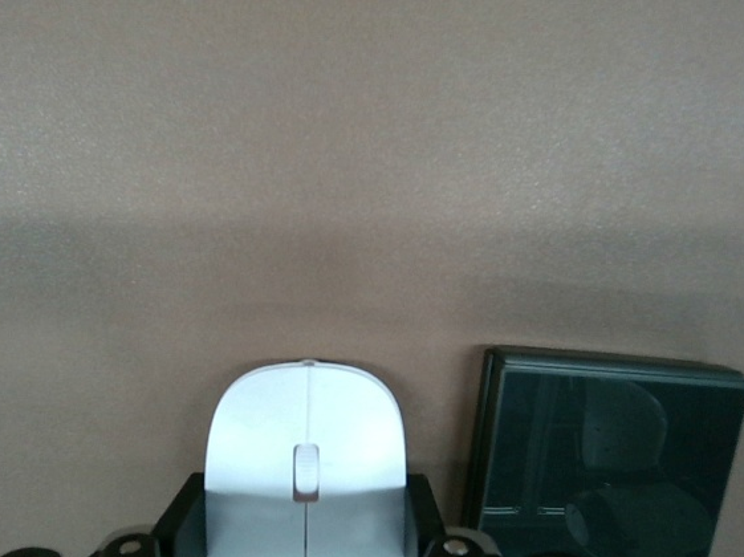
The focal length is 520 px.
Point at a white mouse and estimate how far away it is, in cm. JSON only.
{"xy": [307, 450], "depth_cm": 14.4}
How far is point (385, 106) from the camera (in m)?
0.138
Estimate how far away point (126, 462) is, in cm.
15.6
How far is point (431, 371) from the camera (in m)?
0.153
